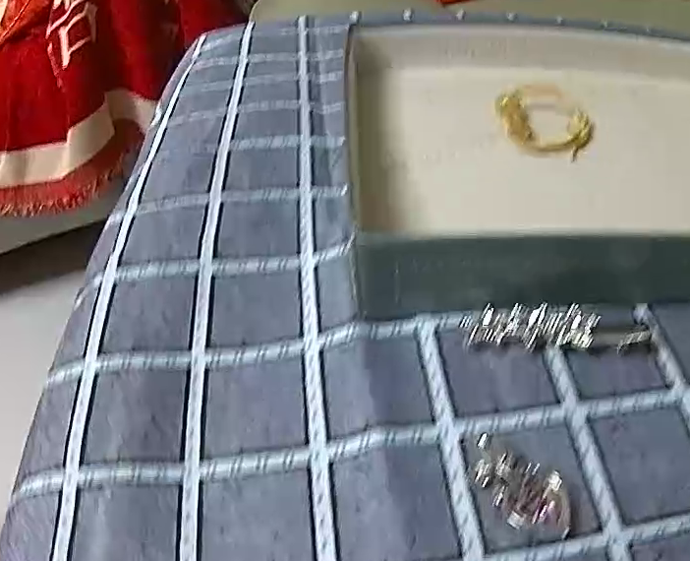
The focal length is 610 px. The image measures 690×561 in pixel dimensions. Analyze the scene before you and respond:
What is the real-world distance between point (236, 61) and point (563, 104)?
0.210 meters

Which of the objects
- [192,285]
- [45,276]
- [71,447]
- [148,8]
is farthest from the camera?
[45,276]

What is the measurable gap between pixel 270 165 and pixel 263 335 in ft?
0.338

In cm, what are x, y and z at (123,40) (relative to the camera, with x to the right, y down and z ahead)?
(-30.9, -34.3, 76.2)

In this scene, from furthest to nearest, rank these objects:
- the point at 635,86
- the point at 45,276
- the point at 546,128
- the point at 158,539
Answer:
1. the point at 45,276
2. the point at 635,86
3. the point at 546,128
4. the point at 158,539

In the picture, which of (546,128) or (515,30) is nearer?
(546,128)

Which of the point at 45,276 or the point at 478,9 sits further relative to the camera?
the point at 45,276

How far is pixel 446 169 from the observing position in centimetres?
26.4

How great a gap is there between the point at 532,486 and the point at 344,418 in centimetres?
5.9

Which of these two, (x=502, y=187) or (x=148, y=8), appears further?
(x=148, y=8)

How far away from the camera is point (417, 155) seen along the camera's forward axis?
0.273 m

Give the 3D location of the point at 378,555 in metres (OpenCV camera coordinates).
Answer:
(0.008, 0.070, 0.145)

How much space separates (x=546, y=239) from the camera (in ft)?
0.585

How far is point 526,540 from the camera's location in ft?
0.464

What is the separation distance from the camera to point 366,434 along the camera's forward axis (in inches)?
6.79

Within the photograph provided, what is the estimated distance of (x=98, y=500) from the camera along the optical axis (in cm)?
16.2

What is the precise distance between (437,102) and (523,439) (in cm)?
20.6

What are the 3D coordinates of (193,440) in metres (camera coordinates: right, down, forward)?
(-0.047, 0.047, 0.178)

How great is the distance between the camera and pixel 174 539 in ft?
0.504

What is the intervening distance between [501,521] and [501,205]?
13.6cm

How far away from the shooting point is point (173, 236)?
0.804 ft

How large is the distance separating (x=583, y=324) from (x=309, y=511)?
10.9cm

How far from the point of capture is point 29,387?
0.942 metres
